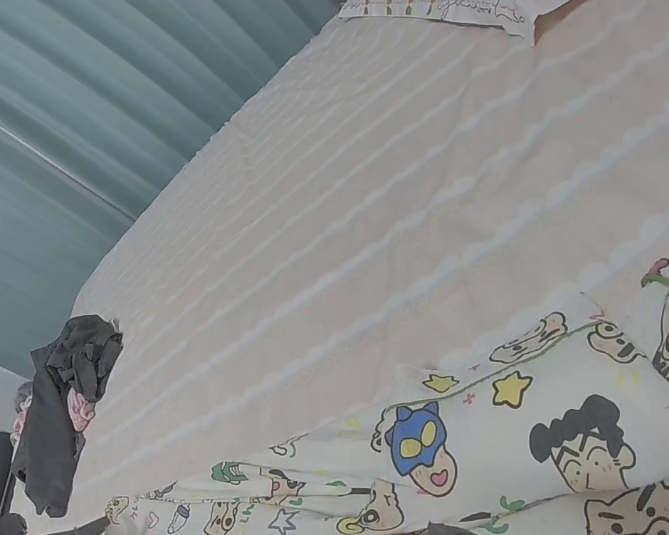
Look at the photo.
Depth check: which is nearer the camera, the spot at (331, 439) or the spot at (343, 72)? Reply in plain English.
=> The closer one is the spot at (331, 439).
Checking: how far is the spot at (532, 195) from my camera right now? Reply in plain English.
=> It's roughly 30.8 cm from the lens.
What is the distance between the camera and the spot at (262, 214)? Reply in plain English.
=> Maybe 59.6 cm.
